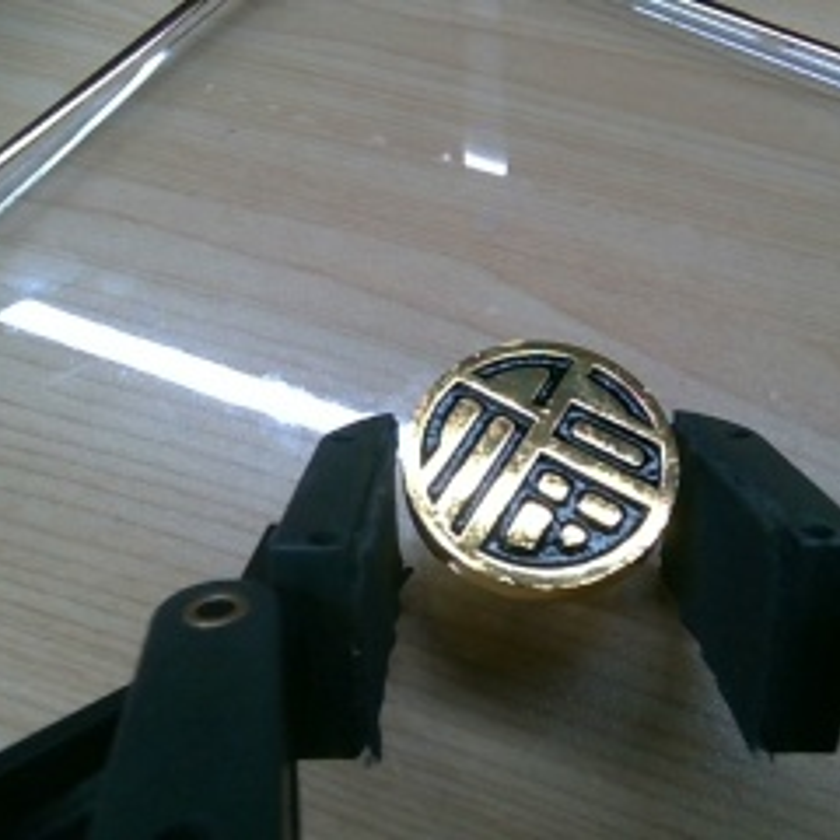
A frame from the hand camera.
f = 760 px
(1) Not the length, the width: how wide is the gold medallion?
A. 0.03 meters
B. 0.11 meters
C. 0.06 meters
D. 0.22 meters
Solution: A
